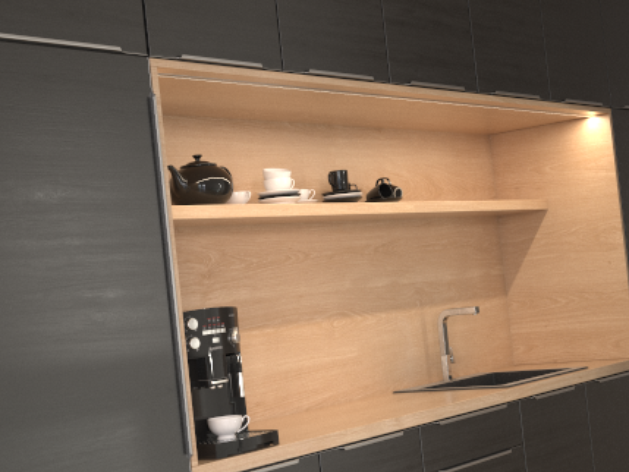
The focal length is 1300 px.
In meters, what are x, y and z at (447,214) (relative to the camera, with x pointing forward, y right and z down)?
(5.16, 0.53, -0.08)

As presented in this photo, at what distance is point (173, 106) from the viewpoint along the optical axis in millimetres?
4052

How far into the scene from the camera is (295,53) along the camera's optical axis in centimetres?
381

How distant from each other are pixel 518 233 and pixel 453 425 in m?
1.62

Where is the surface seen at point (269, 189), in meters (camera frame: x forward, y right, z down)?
(4.30, -0.15, -0.15)

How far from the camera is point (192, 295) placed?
166 inches

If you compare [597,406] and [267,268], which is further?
[597,406]

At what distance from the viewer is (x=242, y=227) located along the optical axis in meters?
4.43

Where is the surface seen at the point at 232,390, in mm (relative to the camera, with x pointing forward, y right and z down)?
(3656, -228, 434)

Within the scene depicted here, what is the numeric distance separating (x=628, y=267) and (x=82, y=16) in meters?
2.92

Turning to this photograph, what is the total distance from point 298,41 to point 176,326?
0.99 metres

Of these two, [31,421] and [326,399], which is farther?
[326,399]

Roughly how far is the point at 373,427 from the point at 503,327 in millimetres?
1882

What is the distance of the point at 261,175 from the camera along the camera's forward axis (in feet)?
14.9

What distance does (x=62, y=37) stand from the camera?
314cm

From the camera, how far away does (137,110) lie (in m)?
3.30

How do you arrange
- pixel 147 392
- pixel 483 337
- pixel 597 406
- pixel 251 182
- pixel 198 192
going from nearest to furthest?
pixel 147 392
pixel 198 192
pixel 251 182
pixel 597 406
pixel 483 337

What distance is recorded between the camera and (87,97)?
318 centimetres

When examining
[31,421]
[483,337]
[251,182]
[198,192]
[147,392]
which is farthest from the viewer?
[483,337]

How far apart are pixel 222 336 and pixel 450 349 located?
1.77m

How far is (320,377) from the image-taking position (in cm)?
466

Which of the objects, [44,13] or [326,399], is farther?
[326,399]

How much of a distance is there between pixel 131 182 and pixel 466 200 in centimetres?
253
